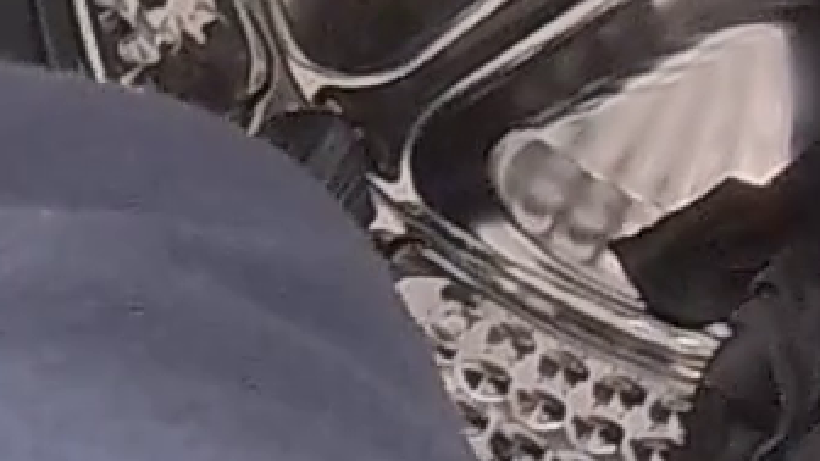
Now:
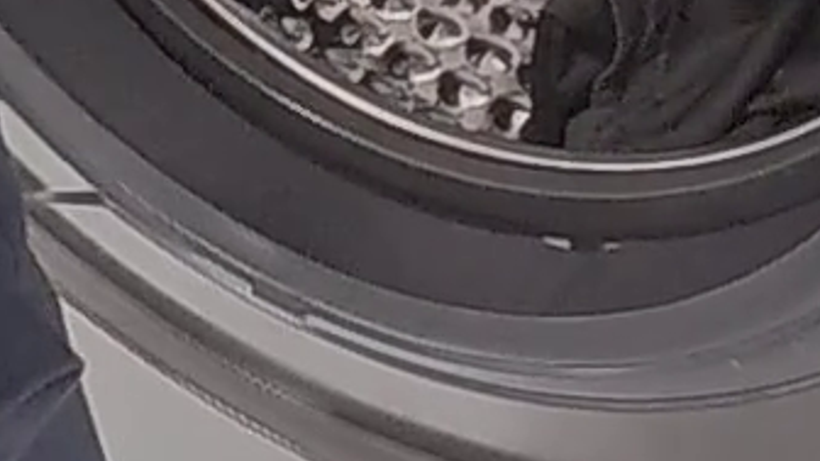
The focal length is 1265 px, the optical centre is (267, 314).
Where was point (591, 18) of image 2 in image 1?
[751, 387]
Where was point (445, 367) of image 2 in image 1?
out of view
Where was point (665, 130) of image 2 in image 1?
out of view
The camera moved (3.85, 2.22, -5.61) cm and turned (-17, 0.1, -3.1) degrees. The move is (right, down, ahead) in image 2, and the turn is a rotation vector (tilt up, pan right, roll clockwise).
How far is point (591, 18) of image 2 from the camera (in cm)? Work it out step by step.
Match in image 1: (751, 387)
Lens distortion: too large to triangulate
Estimated depth ≈ 42.3 cm
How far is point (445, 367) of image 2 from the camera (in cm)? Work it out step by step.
Match in image 1: out of view, so can't triangulate
Estimated depth ≈ 37.3 cm
